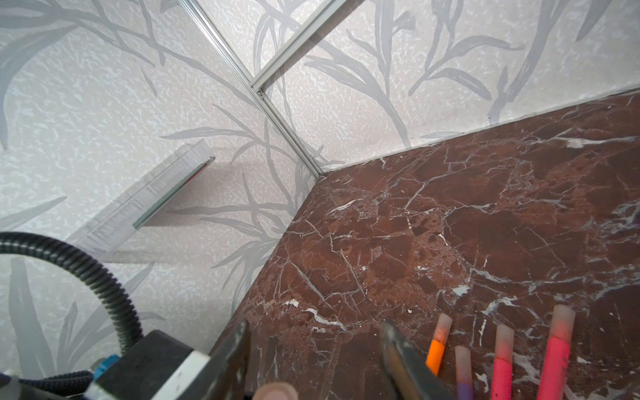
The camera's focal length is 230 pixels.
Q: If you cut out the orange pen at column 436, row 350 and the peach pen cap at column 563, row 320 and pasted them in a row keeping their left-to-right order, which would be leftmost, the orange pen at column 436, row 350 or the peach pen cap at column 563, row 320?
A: the orange pen
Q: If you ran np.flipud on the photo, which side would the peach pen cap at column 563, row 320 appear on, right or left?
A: right
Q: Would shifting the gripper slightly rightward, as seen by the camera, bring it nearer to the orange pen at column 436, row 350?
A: yes
